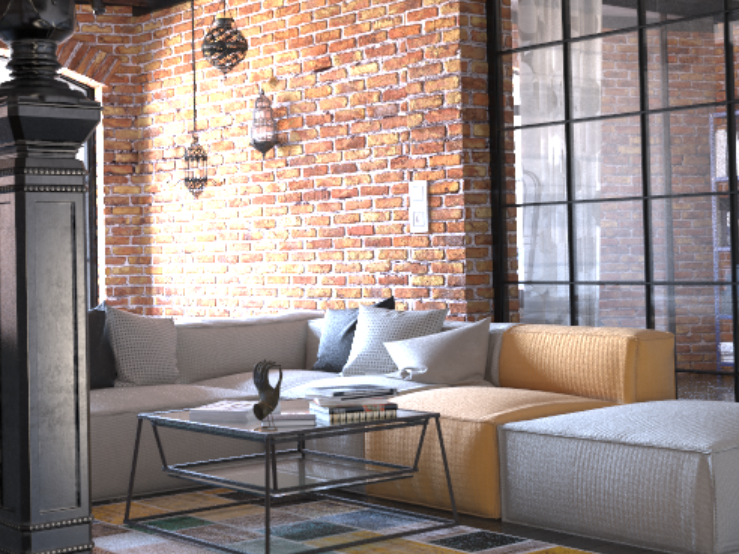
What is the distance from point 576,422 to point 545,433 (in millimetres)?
115

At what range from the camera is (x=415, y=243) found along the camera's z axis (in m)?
6.75

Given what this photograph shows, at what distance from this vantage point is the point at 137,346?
5.92 metres

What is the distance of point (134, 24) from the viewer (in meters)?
8.67

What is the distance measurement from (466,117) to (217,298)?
2270mm

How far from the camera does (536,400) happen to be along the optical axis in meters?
5.17

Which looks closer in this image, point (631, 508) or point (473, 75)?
point (631, 508)

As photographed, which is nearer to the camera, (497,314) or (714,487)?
(714,487)

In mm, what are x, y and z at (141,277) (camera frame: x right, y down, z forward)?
(-1497, 0, 8684)

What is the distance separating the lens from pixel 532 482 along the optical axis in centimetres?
471

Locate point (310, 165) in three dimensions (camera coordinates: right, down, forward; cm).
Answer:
(-33, -62, 736)

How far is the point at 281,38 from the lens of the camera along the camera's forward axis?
7.51 metres

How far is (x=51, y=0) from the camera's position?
8.12ft

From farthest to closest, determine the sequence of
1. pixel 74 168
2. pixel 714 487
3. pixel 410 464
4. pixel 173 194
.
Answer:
1. pixel 173 194
2. pixel 410 464
3. pixel 714 487
4. pixel 74 168

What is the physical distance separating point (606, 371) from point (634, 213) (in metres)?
0.91

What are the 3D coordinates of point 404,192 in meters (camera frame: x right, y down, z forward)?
(0.18, -0.43, 6.80)

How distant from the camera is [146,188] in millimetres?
8616

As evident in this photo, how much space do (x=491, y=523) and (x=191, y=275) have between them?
386cm

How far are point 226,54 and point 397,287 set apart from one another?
5.32 feet

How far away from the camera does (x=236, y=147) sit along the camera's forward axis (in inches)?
310

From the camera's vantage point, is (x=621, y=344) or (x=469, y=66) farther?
(x=469, y=66)

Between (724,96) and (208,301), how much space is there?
3601 mm

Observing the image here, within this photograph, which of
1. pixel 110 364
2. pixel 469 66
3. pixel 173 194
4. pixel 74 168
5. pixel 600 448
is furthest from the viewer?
pixel 173 194
